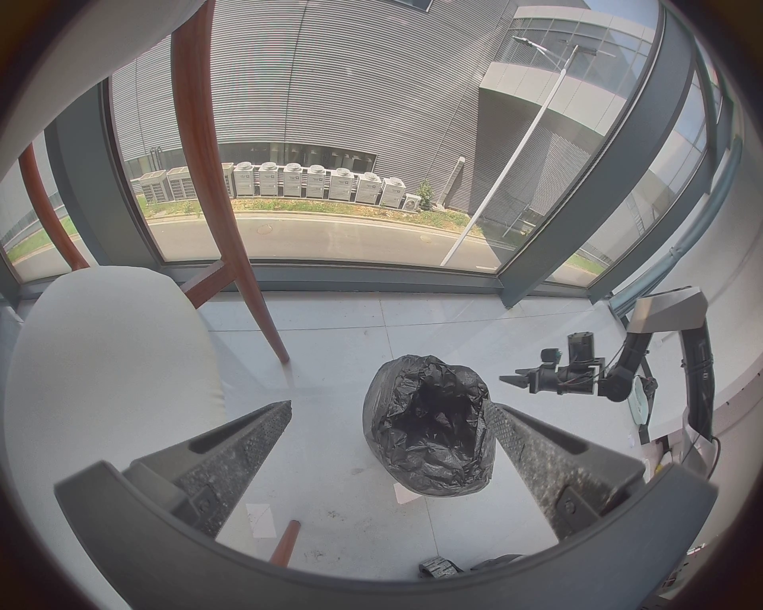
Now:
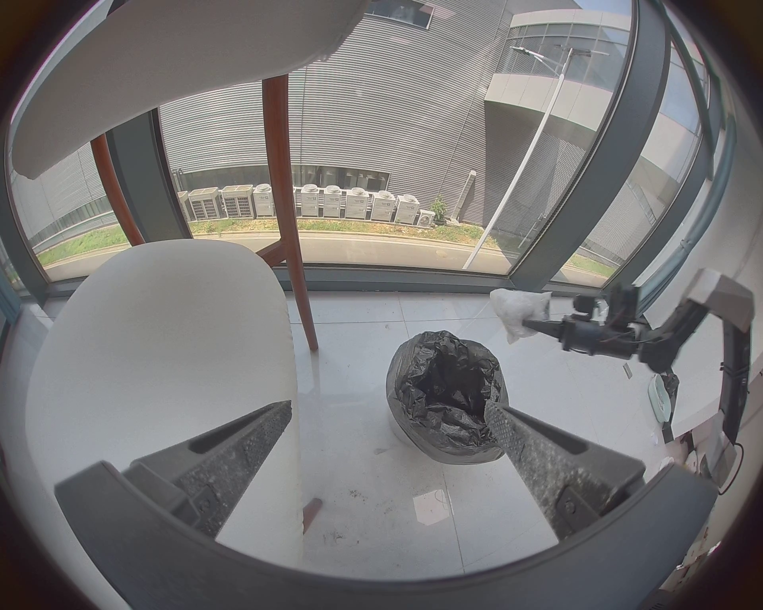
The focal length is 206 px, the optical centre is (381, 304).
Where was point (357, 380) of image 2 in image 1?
[332, 395]
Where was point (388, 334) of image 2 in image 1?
[366, 341]
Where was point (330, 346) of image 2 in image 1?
[302, 357]
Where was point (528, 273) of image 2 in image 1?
[518, 273]
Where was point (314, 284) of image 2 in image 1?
[288, 284]
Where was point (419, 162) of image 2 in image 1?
[410, 147]
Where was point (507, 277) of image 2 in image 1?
[495, 276]
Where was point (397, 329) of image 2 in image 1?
[377, 335]
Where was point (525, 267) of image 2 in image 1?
[516, 267]
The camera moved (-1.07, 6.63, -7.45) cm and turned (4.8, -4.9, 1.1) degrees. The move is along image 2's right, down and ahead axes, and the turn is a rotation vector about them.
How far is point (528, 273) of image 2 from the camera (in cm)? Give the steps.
Match in image 1: (518, 273)
Lens distortion: too large to triangulate
Depth by eye ≈ 86.6 cm
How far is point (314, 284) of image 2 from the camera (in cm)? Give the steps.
Match in image 1: (288, 284)
Lens distortion: small
With the camera's turn undone = (288, 284) rotated by (-4.8, 4.9, -1.1) degrees = (309, 303)
Disparity in y = 303 − 284 = 19 px
Pixels from centre = 303 − 304 = -1 px
Depth = (focal length × move down − pixels from centre × move ahead) ÷ disparity = (206 × 6.63 − (-1) × (-7.45)) ÷ 19 = (1365.78 − 7.45) ÷ 19 = 1358.33 ÷ 19 = 71.5 cm
